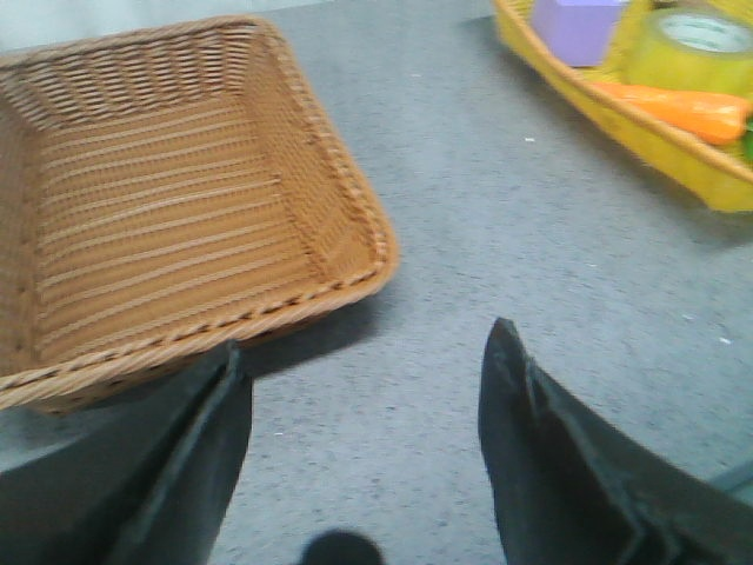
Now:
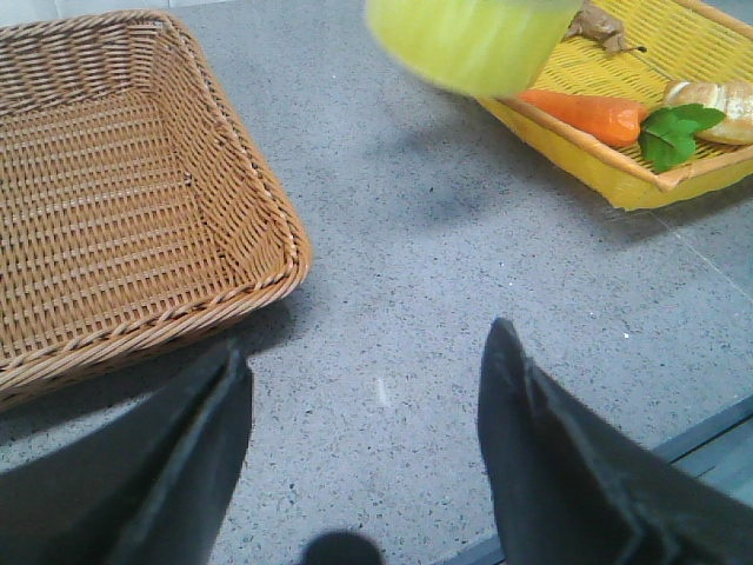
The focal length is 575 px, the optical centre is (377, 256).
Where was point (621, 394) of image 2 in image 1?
[719, 402]
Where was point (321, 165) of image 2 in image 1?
[403, 163]
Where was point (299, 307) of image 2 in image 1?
[382, 305]
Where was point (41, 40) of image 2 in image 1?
[143, 46]
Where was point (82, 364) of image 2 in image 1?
[186, 353]
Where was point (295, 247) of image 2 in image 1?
[383, 245]
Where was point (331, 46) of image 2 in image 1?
[412, 44]
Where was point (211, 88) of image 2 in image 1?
[300, 90]
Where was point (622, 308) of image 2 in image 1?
[721, 313]
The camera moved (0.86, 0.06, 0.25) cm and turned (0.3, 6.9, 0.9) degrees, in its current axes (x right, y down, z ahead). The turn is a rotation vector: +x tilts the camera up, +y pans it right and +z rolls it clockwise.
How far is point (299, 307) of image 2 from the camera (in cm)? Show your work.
Same point in image 1: (382, 305)
Lens distortion: small
Without the rotation = (382, 305) rotated by (-0.3, -6.9, -0.9) degrees = (313, 309)
Parallax in x = 313 - 299 = 14 px
Pixels from centre = 313 - 377 = -64 px
Depth = (focal length · move right - pixels from centre · move ahead) / parallax = (575 · 0.86 - (-64) · 0.25) / 14 = (494.5 - (-16)) / 14 = 510.5 / 14 = 36.5 cm
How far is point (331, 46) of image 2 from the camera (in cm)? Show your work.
Same point in image 1: (412, 44)
Lens distortion: small
Without the rotation = (412, 44) rotated by (-0.3, -6.9, -0.9) degrees = (339, 47)
Parallax in x = 339 - 331 = 8 px, too small to triangulate
Depth by eye ≈ 62.0 cm
